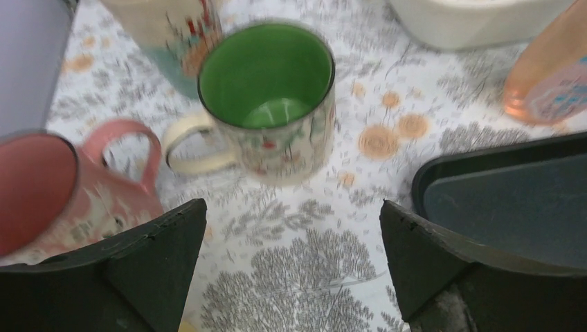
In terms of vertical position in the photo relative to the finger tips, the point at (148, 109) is further up.
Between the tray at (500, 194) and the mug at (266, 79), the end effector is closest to the mug.
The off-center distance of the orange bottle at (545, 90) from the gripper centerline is 8.6 inches right.
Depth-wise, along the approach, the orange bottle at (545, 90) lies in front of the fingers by 5.3 inches.
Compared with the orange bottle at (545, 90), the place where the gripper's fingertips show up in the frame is lower.
